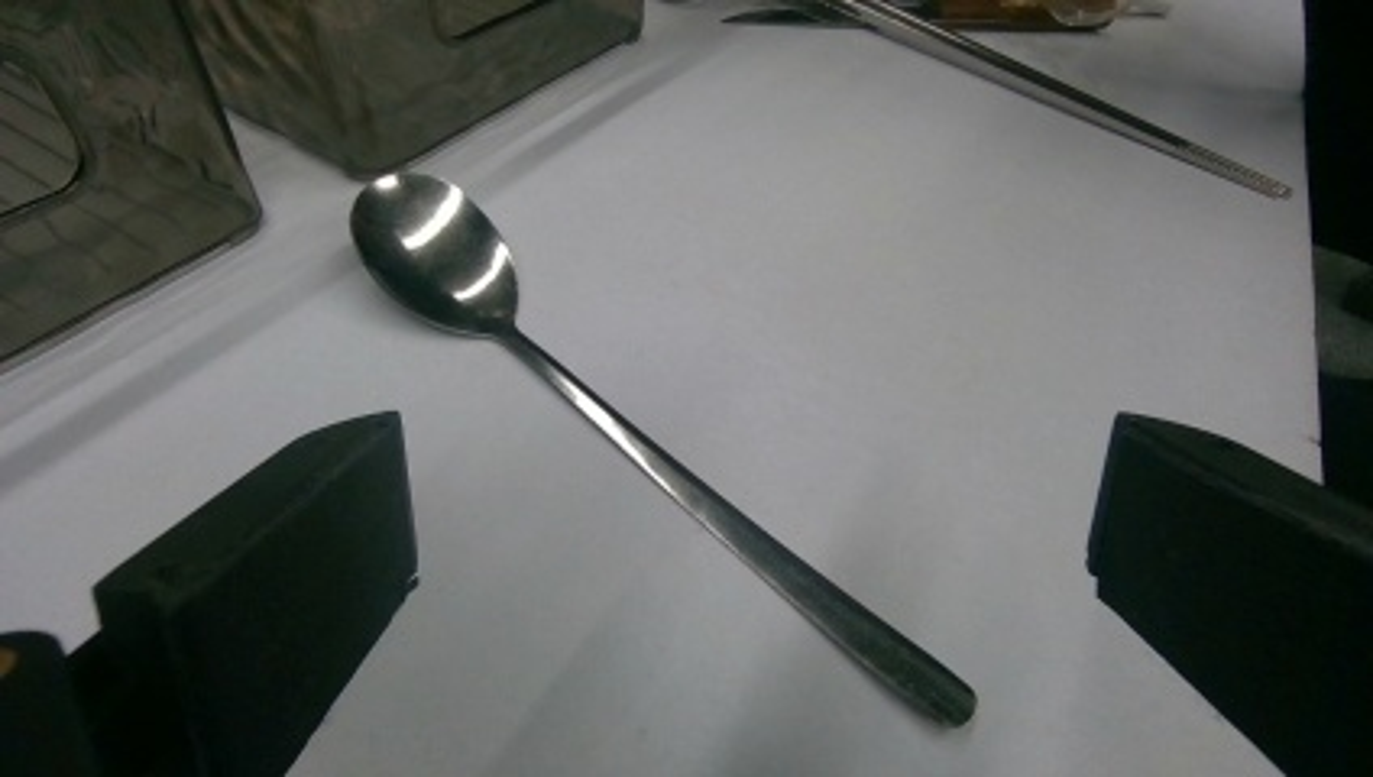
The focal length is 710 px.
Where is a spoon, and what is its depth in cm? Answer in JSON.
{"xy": [649, 451], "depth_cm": 16.4}
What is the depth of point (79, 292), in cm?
16.3
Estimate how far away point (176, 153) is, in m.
0.17
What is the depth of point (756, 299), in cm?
20.2
